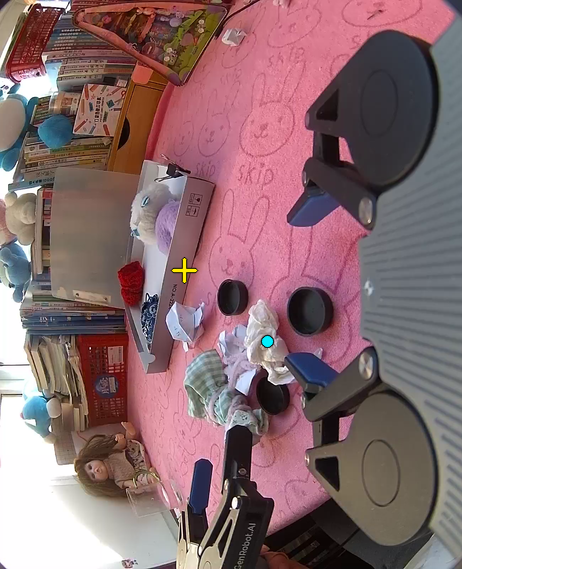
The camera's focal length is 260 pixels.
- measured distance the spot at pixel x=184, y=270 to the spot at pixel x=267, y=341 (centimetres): 17.1
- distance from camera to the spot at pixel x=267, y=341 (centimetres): 18.3
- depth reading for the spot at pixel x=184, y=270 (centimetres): 32.2
